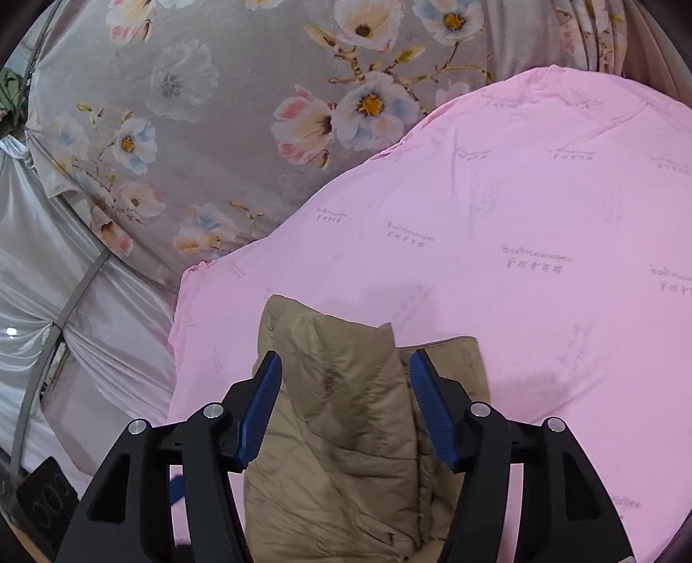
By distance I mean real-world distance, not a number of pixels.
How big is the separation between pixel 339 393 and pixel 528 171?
0.448 metres

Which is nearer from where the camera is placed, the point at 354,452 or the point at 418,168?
the point at 354,452

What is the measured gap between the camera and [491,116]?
18.97 inches

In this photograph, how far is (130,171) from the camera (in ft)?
1.881

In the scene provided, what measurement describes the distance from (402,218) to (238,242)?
614 millimetres

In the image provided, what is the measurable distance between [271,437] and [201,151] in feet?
2.250

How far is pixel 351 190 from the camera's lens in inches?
25.31

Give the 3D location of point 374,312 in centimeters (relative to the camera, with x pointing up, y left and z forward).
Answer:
(-4.6, -4.3, 41.4)

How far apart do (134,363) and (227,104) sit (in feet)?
2.592

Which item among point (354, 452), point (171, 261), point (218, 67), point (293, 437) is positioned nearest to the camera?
point (354, 452)

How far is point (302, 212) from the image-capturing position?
74.1 centimetres

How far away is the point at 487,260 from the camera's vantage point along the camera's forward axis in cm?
33.2

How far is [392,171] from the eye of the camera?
1.937ft

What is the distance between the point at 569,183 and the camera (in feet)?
0.959

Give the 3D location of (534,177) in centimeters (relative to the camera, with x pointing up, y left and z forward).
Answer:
(16.9, -30.4, 34.3)

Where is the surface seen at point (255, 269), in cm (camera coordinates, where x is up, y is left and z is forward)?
(3.4, 25.6, 75.4)

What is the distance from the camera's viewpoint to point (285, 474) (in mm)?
178

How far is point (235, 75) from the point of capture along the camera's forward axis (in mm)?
448

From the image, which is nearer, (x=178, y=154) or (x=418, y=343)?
(x=418, y=343)

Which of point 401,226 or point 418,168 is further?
point 418,168

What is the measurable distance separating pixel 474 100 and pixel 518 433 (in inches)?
28.23

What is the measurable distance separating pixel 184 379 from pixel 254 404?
32.45 inches

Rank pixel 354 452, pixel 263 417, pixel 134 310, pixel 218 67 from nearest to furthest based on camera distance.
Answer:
pixel 263 417 < pixel 354 452 < pixel 218 67 < pixel 134 310
